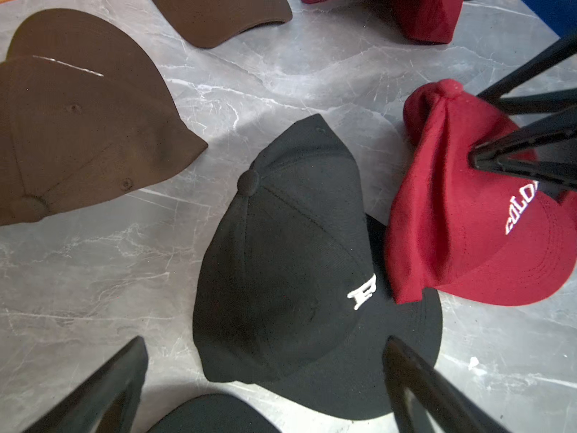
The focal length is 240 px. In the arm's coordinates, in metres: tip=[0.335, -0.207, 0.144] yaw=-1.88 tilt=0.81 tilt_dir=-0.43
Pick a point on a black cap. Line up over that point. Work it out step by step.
Black cap: at (295, 323)
Where the gripper would land: (257, 333)
Offset right in the image ≈ 0.023 m
Offset up in the image ≈ 0.005 m
Image right, in the arm's axes = (cos(yaw), sin(yaw)) = (cos(-1.88), sin(-1.88)) = (-0.304, -0.953)
Image up, in the arm's axes = (-sin(yaw), cos(yaw)) = (0.953, -0.304)
Move = offset right · image right + offset up · image up = 0.023 · (-0.304, -0.953) + 0.005 · (0.953, -0.304) = (-0.002, -0.023) m
Goal = tip + move = (0.335, -0.207) + (-0.002, -0.023) = (0.333, -0.230) m
Length of the move = √((-0.002)² + (-0.023)²) = 0.023 m
Lined up before the move (within 0.02 m)? 0.023 ≥ 0.02, so no
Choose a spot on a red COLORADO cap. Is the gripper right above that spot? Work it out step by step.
Red COLORADO cap: at (483, 239)
Where the gripper would land: (257, 333)
Offset right in the image ≈ 0.183 m
Offset up in the image ≈ 0.059 m
Image right, in the arm's axes = (cos(yaw), sin(yaw)) = (cos(-1.88), sin(-1.88)) = (-0.304, -0.953)
Image up, in the arm's axes = (-sin(yaw), cos(yaw)) = (0.953, -0.304)
Move = offset right · image right + offset up · image up = 0.183 · (-0.304, -0.953) + 0.059 · (0.953, -0.304) = (0.001, -0.192) m
Goal = tip + move = (0.335, -0.207) + (0.001, -0.192) = (0.336, -0.399) m
Length of the move = √(0.001² + (-0.192)²) = 0.192 m
Lined up (within 0.02 m)? 0.192 ≥ 0.02, so no
